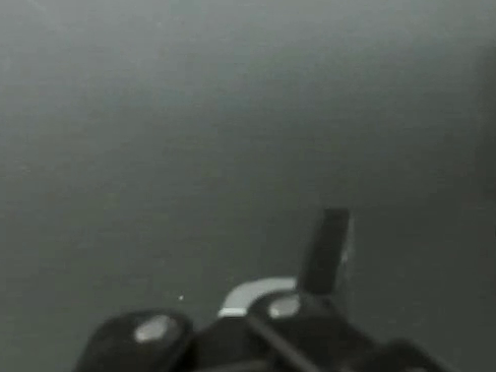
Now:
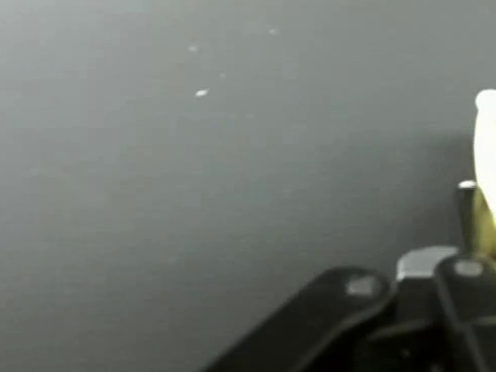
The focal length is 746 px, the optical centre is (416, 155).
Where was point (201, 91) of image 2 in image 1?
out of view
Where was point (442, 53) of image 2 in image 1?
out of view
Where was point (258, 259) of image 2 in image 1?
out of view
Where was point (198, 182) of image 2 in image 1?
out of view
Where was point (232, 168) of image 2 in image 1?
out of view
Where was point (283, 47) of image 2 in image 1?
out of view
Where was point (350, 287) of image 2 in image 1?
on the gripper
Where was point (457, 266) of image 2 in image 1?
on the gripper
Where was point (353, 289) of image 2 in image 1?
on the gripper
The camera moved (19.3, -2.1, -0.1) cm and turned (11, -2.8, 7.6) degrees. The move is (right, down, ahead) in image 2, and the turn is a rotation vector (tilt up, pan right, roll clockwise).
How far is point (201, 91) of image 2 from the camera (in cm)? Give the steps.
Match in image 1: out of view, so can't triangulate
Depth: about 22.2 cm
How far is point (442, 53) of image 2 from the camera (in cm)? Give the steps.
Match in image 1: out of view, so can't triangulate
Depth: about 21.5 cm
